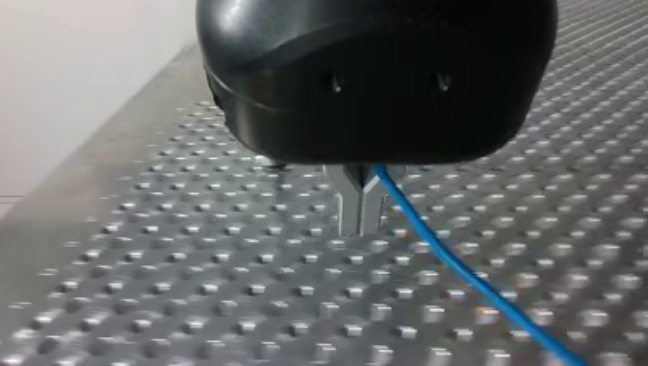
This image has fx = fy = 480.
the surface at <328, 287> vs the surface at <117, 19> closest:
the surface at <328, 287>
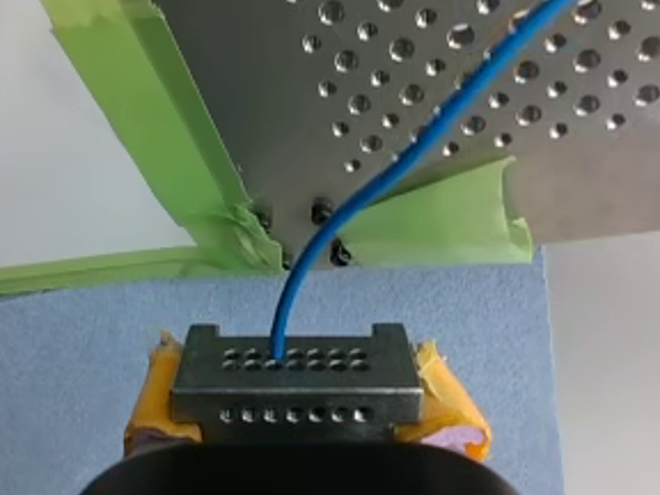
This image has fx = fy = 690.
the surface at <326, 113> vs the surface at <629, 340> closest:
the surface at <326, 113>
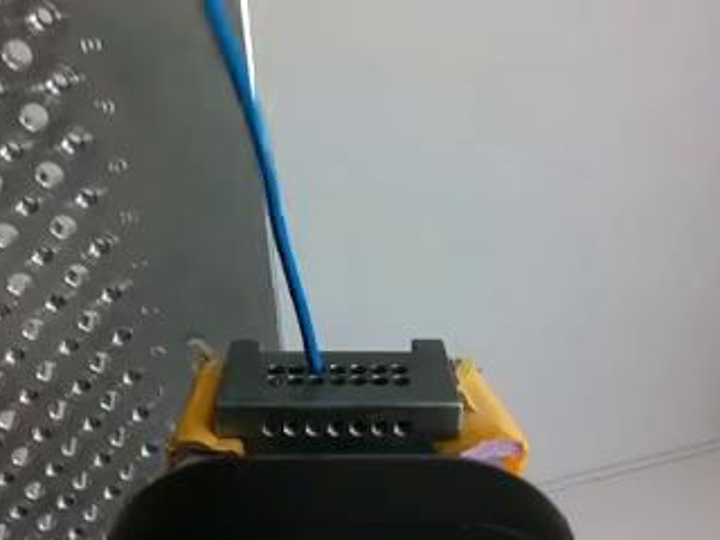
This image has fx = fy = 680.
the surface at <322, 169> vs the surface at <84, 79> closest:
the surface at <84, 79>
